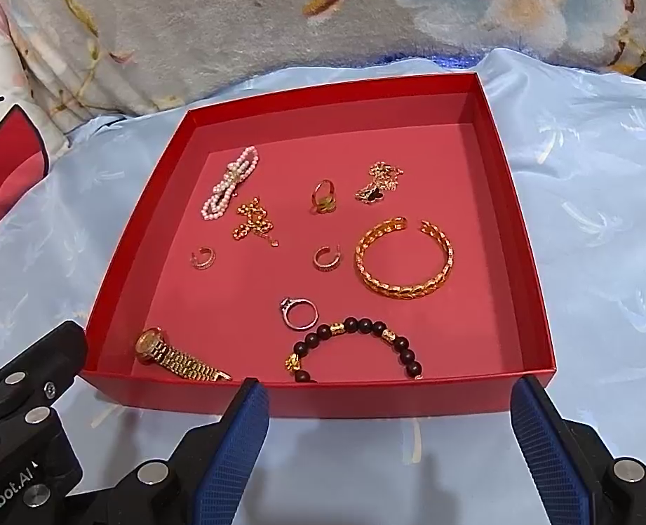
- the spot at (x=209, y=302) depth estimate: 0.275 m
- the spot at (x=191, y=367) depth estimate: 0.244 m
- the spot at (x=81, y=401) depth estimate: 0.248 m
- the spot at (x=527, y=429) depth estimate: 0.093 m
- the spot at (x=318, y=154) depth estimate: 0.342 m
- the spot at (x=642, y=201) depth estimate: 0.247 m
